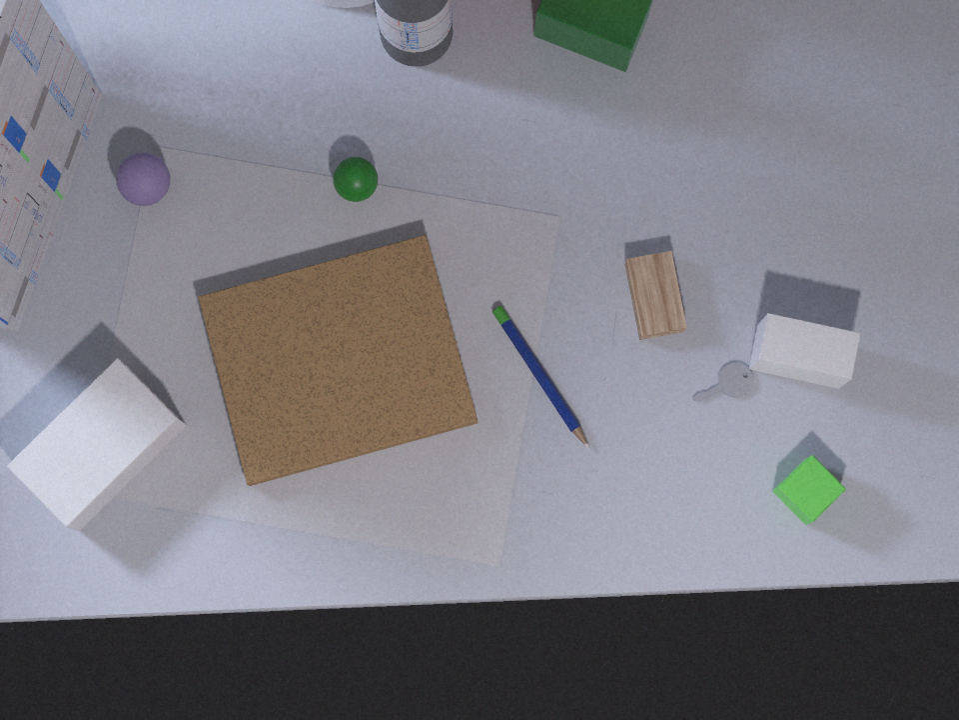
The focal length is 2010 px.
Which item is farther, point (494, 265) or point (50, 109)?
point (494, 265)

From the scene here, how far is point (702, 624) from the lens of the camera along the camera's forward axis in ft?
8.090

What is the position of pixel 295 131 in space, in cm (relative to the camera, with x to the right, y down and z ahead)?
(-15.0, -18.5, 163.2)

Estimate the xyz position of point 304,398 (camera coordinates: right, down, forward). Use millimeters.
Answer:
(-138, 30, 1577)

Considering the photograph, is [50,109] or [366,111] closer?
[50,109]

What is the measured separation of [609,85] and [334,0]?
234mm

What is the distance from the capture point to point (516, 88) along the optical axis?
163.8 centimetres

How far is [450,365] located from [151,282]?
251 mm

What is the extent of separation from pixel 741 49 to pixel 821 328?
0.828 ft

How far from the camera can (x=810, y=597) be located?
8.107 ft

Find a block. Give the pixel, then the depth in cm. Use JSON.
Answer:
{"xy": [655, 295], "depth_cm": 159.1}

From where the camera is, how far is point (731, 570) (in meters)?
1.582

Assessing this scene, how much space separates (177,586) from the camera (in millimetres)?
1578

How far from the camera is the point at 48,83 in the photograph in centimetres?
147.7

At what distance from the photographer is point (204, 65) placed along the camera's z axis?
5.378 ft

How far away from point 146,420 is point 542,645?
1.022 meters

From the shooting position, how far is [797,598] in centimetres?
247.1
